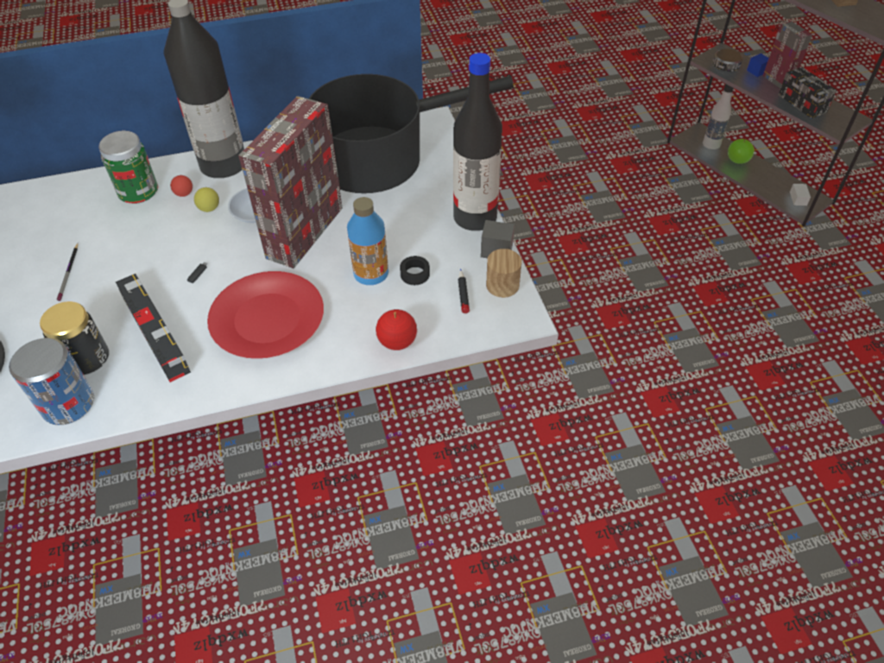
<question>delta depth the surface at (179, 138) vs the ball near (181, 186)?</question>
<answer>approximately 1.2 ft</answer>
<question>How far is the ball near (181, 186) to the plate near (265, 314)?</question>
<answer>approximately 1.1 ft</answer>
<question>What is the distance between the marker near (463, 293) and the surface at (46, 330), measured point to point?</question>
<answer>approximately 2.0 ft</answer>
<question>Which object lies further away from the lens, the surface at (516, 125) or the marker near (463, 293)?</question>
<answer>the surface at (516, 125)</answer>
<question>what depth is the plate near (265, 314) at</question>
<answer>approximately 4.0 ft</answer>
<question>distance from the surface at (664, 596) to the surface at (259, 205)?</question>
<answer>approximately 4.0 ft</answer>
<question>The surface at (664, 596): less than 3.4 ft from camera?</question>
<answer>nope</answer>
